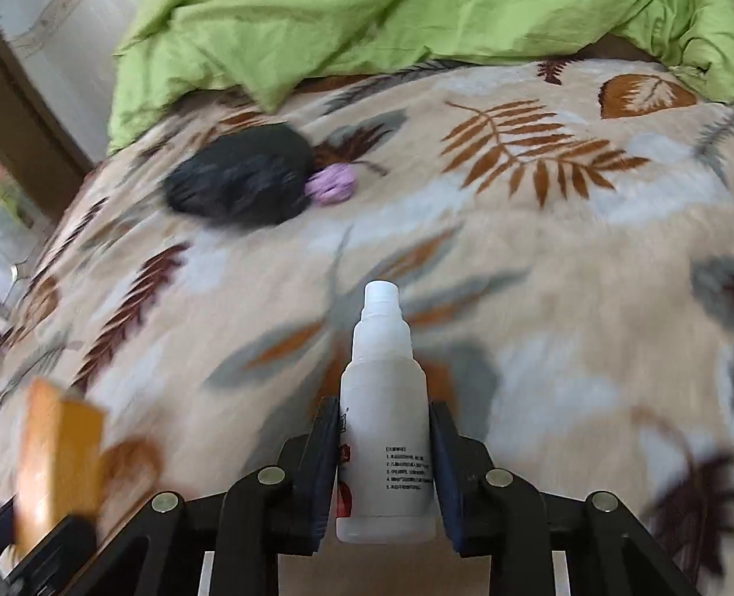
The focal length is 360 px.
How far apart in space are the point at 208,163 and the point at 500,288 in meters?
0.206

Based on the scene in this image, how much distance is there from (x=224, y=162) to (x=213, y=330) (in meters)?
0.114

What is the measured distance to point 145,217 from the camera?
1.090 feet

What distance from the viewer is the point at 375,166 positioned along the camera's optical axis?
257 millimetres

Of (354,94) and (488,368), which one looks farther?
(354,94)

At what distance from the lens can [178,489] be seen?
0.503 feet

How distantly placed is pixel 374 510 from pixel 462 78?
38.3 cm

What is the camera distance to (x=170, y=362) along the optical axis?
0.207m

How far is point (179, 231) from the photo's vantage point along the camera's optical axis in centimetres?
28.8

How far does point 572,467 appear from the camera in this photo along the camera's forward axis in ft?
0.364

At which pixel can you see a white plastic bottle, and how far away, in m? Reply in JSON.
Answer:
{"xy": [383, 436], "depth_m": 0.100}

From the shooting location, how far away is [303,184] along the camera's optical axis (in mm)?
238

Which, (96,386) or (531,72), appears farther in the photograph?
(531,72)

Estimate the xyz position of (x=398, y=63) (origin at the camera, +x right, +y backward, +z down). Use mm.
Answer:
(35, -367, -287)

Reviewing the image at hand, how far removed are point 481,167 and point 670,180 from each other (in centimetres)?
13.9

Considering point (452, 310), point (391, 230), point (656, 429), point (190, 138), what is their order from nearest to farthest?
point (656, 429) < point (452, 310) < point (391, 230) < point (190, 138)

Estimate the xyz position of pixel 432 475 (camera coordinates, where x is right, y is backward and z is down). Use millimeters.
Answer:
(20, -101, 56)

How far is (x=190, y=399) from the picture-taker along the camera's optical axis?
0.186m
